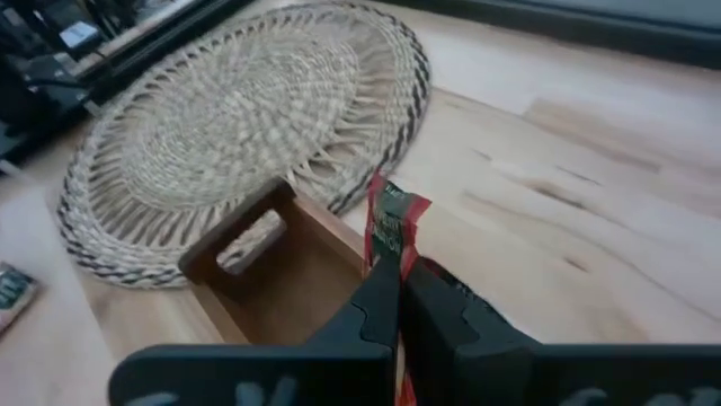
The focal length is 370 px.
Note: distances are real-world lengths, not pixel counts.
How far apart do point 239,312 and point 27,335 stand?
0.612 feet

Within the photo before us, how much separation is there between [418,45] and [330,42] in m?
0.10

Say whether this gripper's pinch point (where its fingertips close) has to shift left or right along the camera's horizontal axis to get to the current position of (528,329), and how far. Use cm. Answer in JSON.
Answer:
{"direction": "right", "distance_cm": 7.3}

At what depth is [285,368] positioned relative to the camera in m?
0.04

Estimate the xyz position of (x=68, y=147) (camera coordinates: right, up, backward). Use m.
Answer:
(-0.327, 0.066, -0.404)

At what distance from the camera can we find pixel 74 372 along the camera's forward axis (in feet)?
0.76

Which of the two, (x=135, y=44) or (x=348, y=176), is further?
(x=135, y=44)

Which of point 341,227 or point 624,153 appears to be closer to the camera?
point 341,227

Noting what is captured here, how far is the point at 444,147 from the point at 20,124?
1.545 ft

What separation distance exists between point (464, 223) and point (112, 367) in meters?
0.24

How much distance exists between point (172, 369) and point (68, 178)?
1.401 feet

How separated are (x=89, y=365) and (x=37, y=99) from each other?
0.35 meters

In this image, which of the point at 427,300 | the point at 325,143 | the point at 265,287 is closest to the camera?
the point at 427,300

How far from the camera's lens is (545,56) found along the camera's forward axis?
29.4 cm

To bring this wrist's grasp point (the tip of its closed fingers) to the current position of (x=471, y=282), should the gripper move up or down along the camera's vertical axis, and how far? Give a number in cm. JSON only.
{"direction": "down", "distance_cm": 2.4}

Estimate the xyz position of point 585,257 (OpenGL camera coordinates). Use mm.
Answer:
(120, -28, -195)

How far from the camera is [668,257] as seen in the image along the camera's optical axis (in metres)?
0.18

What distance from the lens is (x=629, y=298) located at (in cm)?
17.8

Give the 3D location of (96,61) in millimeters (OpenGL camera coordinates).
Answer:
(-359, 195, -489)

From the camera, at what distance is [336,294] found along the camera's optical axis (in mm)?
211

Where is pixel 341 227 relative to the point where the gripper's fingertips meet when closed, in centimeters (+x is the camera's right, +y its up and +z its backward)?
(-2.1, 0.8, -7.7)

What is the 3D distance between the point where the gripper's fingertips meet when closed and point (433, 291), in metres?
0.03

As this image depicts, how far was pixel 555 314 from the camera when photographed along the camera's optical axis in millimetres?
182

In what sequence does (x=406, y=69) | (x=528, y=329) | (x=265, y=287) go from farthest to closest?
(x=406, y=69) > (x=265, y=287) > (x=528, y=329)

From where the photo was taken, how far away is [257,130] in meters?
0.33

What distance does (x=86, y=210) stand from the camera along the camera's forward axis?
32.2cm

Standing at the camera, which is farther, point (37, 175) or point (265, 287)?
point (37, 175)
